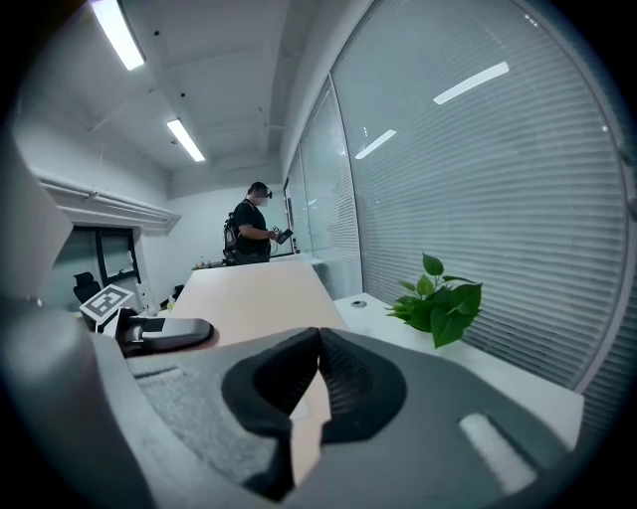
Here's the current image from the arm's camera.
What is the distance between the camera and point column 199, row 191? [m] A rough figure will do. 3.13
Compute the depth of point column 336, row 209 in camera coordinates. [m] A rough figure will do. 1.14
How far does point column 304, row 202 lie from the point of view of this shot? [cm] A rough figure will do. 202
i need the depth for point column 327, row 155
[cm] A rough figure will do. 112
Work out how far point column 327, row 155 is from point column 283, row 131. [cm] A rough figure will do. 262
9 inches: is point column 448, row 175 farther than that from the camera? Yes
